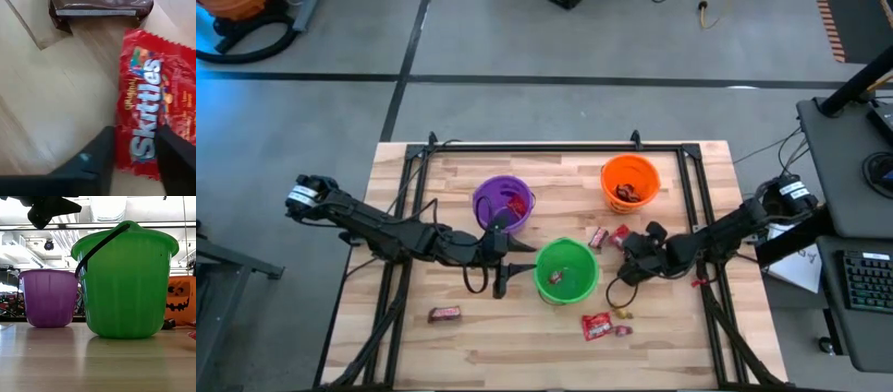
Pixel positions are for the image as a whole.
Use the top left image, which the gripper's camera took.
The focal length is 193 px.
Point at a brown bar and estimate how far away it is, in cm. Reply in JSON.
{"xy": [100, 8], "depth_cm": 10.7}
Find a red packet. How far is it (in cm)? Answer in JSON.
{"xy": [171, 108], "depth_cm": 9.9}
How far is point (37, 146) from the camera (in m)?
0.10
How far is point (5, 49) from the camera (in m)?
0.10
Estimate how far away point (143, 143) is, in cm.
9.3
